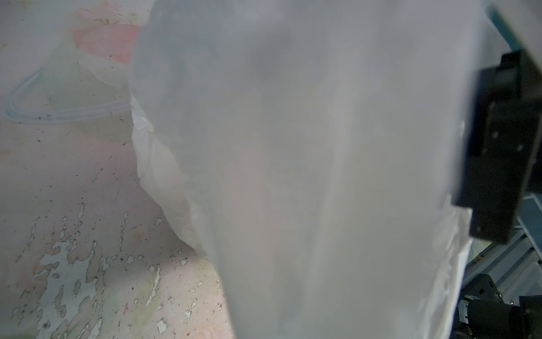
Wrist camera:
The depth of the surface at 106,319 is 20.2 cm.
Between the surface at 52,181 and the surface at 106,319, the distance is 16.0 cm.
The surface at 140,241 is at a depth of 23.0 cm.
The photo places the surface at 52,181 at a depth of 22.2 cm.
The depth of the surface at 49,124 is 23.7 cm.
